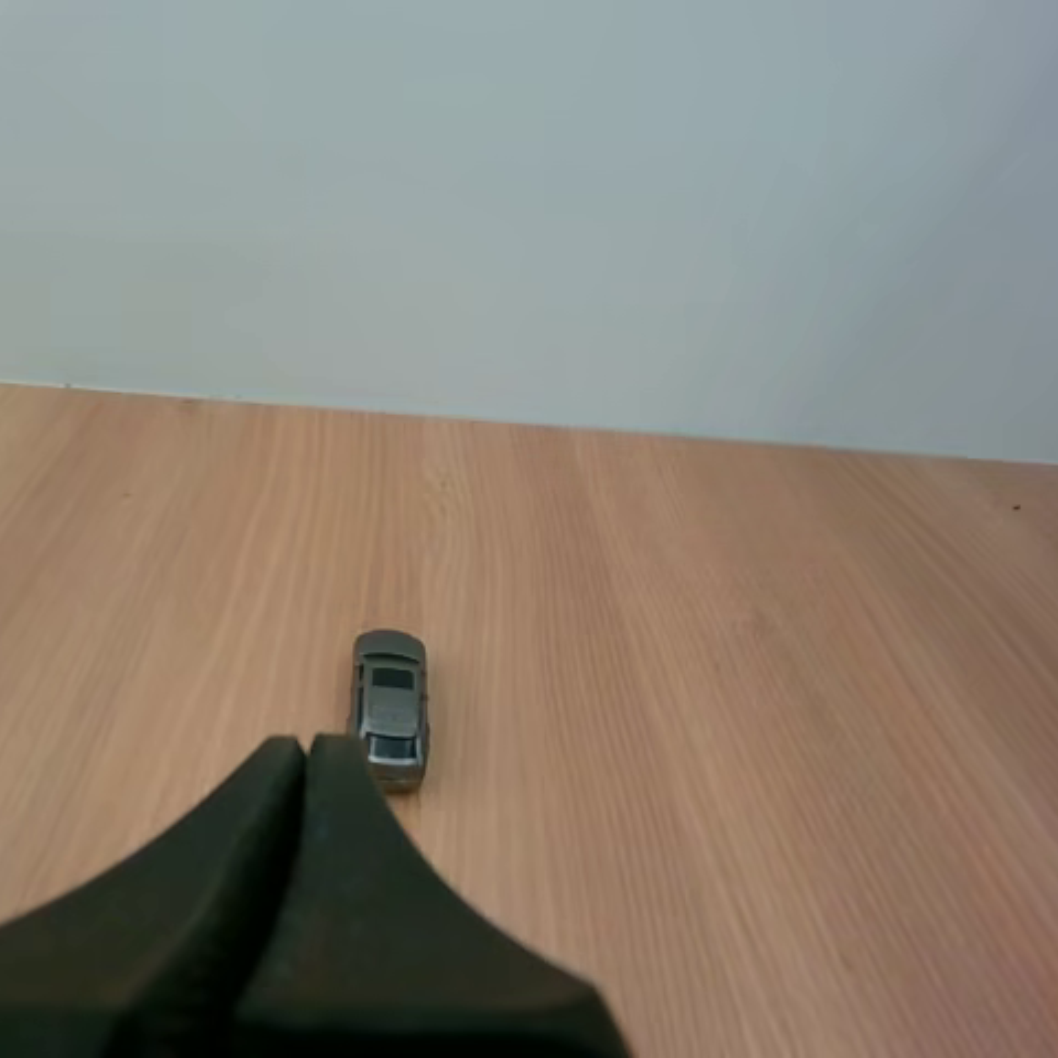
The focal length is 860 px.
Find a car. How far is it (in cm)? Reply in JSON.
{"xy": [391, 660], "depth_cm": 29.6}
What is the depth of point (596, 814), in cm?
27.5
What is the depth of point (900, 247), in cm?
43.7
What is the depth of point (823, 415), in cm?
49.1
